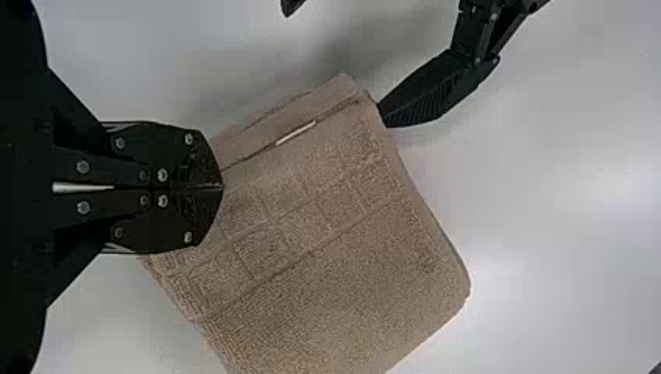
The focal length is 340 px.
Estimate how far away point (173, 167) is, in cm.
15.4
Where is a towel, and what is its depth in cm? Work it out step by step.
Location: (321, 282)
Opposite edges: (185, 317), (416, 190)
Span in the image = sqrt((416 - 185)**2 + (317 - 190)**2) = 264 px
True span ~ 17.6 cm
Distance = focal length * true span / span in the image = 340 * 17.6 / 264 = 22.7 cm
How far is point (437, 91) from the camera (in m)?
0.227
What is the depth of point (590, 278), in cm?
39.6
